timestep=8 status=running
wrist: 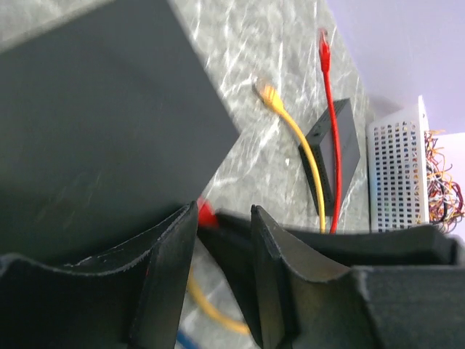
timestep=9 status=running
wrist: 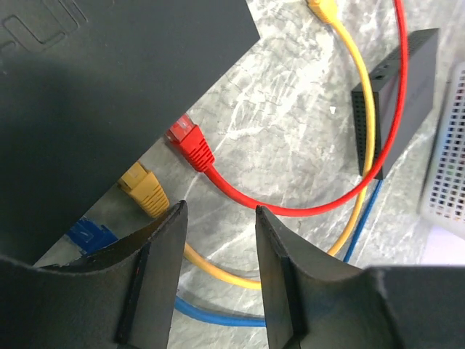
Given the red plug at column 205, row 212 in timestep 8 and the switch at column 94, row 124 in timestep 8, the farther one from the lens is the red plug.
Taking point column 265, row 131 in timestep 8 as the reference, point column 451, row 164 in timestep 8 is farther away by 0.474 meters.
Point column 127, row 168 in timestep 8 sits 0.128 meters from the camera.
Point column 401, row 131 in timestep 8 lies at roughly 0.547 meters from the camera.
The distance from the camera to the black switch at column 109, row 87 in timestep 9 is 0.095 meters.
